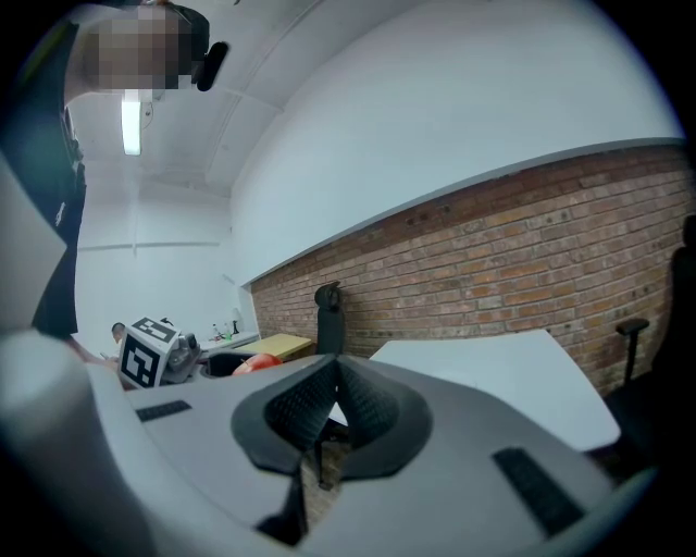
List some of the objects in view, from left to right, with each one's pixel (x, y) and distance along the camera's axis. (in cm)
red round object: [257, 362], 18.7 cm
yellow table: [278, 345], 126.4 cm
black office chair: [328, 298], 87.2 cm

